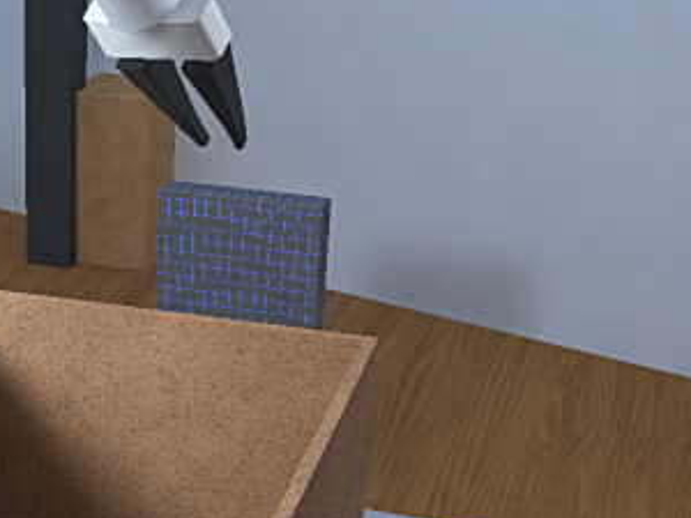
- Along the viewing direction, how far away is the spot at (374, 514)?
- I'd estimate 101.3 centimeters.
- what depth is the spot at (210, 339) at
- 87.7 centimeters.
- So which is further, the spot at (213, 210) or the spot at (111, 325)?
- The spot at (213, 210) is the farther one.
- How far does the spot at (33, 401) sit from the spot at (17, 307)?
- About 6.5 centimeters apart.
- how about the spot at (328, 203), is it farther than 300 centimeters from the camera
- no
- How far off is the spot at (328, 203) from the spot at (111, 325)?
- 146.6 centimeters or so.
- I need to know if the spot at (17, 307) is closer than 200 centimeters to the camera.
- yes
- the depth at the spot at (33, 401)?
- The spot at (33, 401) sits about 91.2 centimeters away.
